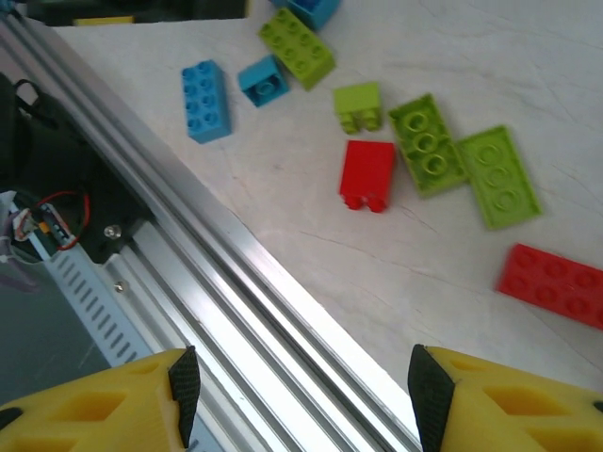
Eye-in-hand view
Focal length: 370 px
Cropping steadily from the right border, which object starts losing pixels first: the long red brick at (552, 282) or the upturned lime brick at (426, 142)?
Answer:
the long red brick
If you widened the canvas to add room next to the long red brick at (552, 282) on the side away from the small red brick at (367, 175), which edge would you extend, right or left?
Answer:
right
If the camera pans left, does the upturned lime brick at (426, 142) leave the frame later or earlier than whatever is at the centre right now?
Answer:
earlier
